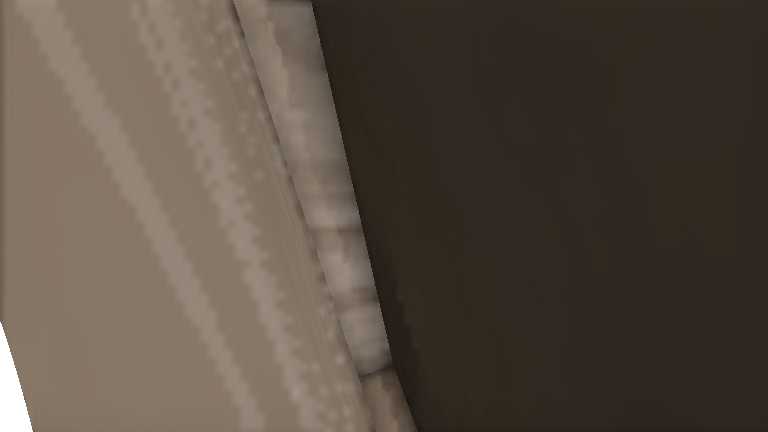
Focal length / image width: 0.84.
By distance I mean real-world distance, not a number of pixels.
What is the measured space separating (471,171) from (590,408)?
0.137m

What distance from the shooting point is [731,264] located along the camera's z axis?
15.4 cm

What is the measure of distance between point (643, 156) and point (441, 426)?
873 millimetres

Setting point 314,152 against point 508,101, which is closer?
point 508,101

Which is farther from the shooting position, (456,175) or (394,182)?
(394,182)

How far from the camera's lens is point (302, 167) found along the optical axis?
3.642 feet

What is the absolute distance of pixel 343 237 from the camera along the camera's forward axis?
128.6 cm

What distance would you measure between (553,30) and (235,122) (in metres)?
0.119

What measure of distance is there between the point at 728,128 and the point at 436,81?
239mm

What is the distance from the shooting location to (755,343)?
15.5cm

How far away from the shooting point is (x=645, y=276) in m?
0.198

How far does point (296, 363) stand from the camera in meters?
0.096

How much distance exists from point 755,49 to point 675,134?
1.43 inches

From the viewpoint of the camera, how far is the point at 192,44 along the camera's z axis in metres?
0.095

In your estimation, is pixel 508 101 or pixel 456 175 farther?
pixel 456 175

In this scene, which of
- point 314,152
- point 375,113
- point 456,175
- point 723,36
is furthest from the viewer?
point 314,152

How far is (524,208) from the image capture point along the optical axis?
288 mm

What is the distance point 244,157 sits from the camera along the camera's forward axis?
126mm

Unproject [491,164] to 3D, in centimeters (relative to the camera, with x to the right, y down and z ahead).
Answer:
(5.2, -2.5, 31.6)

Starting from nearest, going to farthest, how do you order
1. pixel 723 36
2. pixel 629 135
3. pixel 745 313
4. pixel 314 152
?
pixel 723 36, pixel 745 313, pixel 629 135, pixel 314 152

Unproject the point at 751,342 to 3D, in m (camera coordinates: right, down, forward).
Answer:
(0.089, 0.031, 0.156)

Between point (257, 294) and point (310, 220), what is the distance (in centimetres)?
114.9

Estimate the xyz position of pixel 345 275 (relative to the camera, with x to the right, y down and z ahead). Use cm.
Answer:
(-8.2, 12.7, 138.4)
